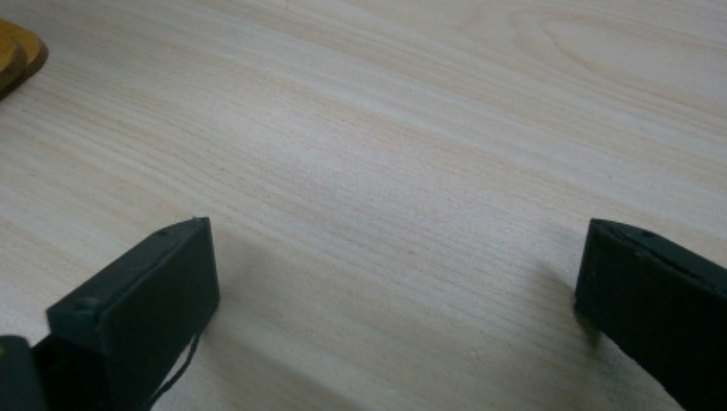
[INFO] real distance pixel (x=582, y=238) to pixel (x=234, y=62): 5 inches
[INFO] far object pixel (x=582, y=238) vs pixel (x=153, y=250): Pixel (x=582, y=238)
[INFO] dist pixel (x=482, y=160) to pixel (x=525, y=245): 1 inch
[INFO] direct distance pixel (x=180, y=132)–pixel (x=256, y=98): 1 inch
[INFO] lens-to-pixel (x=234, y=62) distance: 5 inches
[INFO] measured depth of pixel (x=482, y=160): 5 inches
